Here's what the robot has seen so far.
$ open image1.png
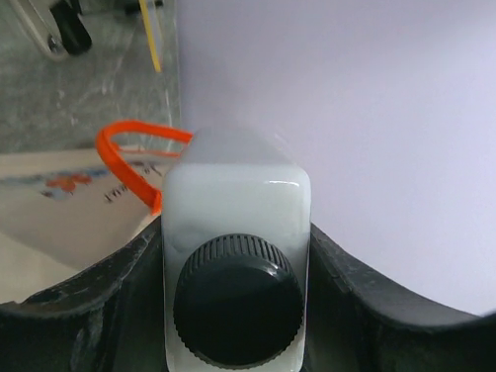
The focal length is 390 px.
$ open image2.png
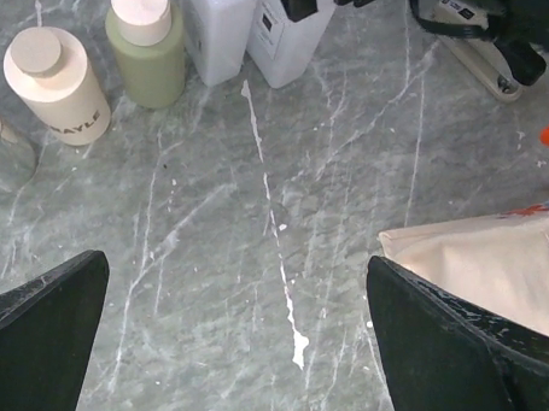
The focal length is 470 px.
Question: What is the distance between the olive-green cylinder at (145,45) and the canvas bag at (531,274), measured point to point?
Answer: 350 mm

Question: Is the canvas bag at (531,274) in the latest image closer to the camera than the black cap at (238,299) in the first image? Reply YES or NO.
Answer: NO

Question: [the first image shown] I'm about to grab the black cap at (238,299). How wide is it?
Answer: 34 mm

